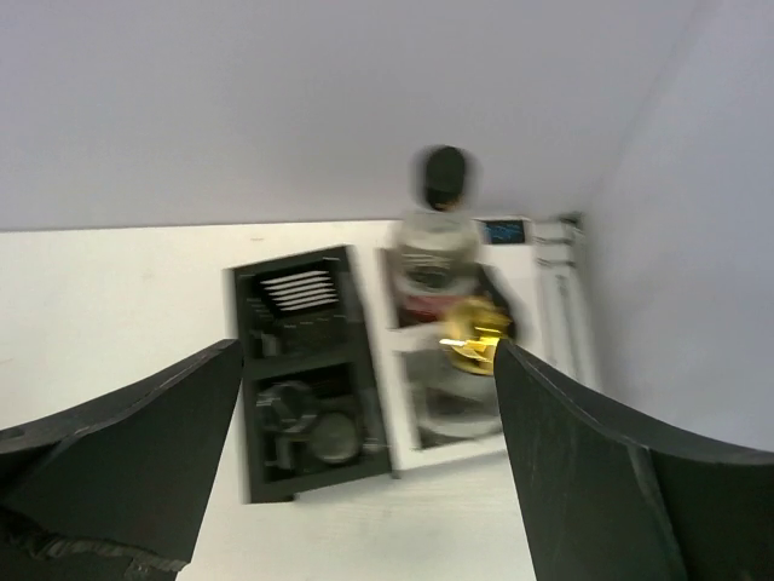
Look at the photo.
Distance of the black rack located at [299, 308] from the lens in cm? 48.5 cm.
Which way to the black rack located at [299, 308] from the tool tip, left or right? Left.
